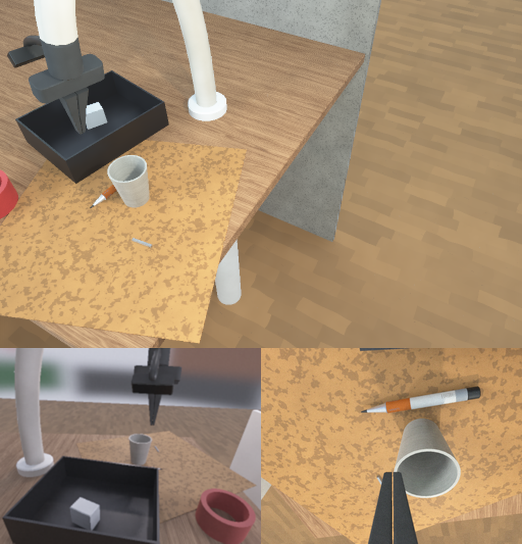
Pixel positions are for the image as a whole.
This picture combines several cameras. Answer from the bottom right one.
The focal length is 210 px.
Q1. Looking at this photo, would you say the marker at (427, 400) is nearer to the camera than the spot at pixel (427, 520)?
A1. Yes

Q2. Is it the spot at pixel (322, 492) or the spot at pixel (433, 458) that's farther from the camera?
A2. The spot at pixel (322, 492)

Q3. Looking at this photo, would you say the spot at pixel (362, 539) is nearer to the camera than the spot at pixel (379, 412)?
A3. No

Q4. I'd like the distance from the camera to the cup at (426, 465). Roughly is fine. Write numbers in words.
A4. Twenty-seven centimetres

